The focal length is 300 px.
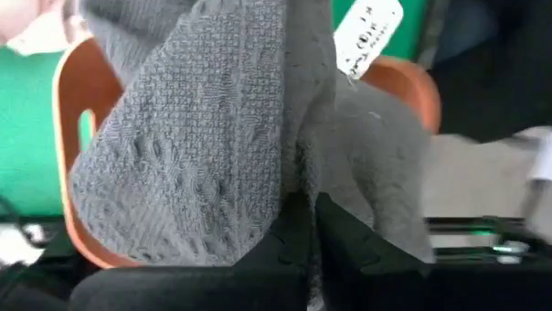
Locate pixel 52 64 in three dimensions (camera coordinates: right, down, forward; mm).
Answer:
(-209, -85, 278)

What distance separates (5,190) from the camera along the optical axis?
0.31 m

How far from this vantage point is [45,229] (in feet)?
1.06

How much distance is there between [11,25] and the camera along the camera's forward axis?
0.25 meters

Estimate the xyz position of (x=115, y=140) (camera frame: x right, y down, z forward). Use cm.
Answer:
(-5.4, -0.5, 10.0)

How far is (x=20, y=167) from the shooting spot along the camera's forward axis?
0.989 ft

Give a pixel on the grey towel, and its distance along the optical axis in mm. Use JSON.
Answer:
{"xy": [196, 135], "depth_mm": 99}

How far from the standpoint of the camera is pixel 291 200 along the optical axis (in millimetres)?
97

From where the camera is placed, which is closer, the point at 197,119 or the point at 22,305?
the point at 197,119

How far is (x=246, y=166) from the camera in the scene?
9.9 centimetres

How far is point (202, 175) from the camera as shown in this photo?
0.329ft

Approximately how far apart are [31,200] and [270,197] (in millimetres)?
338

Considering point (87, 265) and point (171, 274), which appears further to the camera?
point (87, 265)

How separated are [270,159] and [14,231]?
36.0 cm

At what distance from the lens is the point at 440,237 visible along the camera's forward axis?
0.40 meters

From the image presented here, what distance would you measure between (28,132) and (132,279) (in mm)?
345

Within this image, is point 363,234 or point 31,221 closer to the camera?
point 363,234

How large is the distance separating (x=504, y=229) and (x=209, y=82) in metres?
0.48
